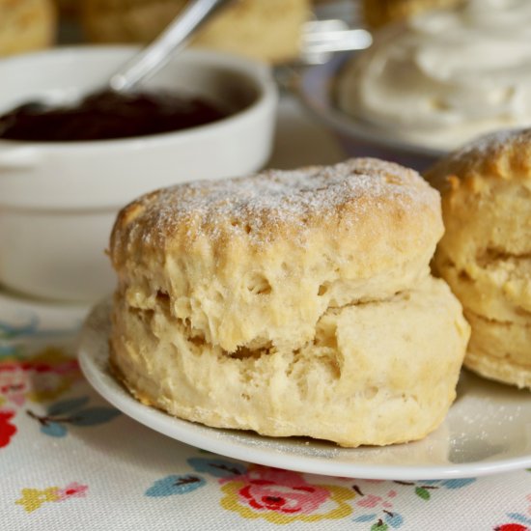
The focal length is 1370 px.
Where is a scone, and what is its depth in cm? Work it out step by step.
Location: (290, 304)
Endpoints: (119, 284), (466, 324)
Apparent size = sqrt((466 - 119)^2 + (324 - 284)^2) = 349 px
Actual size: about 6.6 cm
Depth = focal length * actual size / apparent size = 1370 * 6.6 / 349 = 25.9 cm
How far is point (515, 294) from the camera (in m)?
0.28
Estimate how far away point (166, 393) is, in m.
0.26
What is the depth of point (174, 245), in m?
0.26
